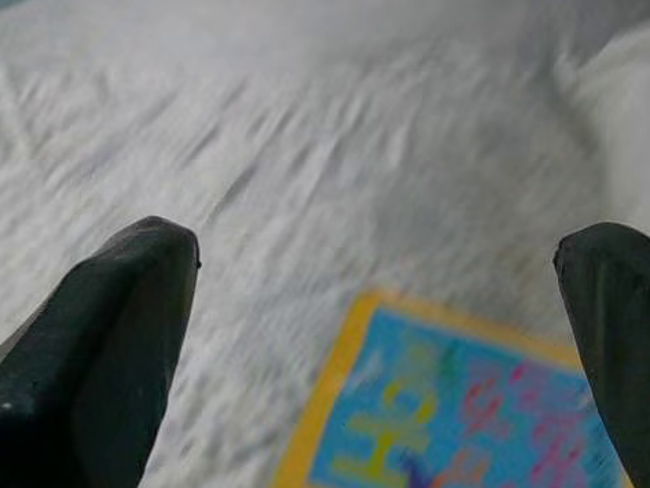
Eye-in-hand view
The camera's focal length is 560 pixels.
The distance between the lens and the book seen at column 472, row 444 is 32 centimeters.
From the viewpoint of this photo, the spot at pixel column 173, row 428 is 33 centimeters away.
The range from the camera to the spot at pixel column 392, row 323 is 39 centimeters.
Out of the spot at pixel column 142, row 235 and the spot at pixel column 263, row 156, closest to the camera is the spot at pixel column 142, row 235.
The spot at pixel column 520, row 33 lies at roughly 85 centimeters from the camera.
